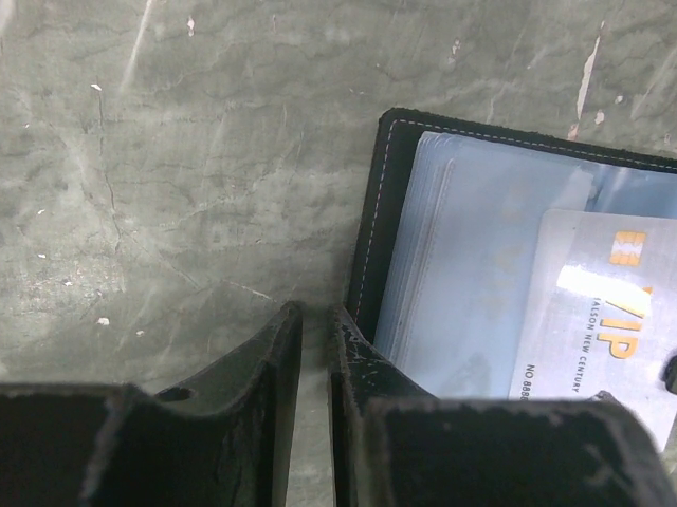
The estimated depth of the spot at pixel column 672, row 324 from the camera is 15.2 centimeters.
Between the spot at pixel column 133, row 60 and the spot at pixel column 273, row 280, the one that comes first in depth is the spot at pixel column 133, row 60.
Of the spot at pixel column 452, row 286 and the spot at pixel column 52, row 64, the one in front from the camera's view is the spot at pixel column 52, row 64.
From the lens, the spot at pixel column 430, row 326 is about 14.9 centimeters away.
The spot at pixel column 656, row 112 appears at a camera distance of 16.1 centimeters.
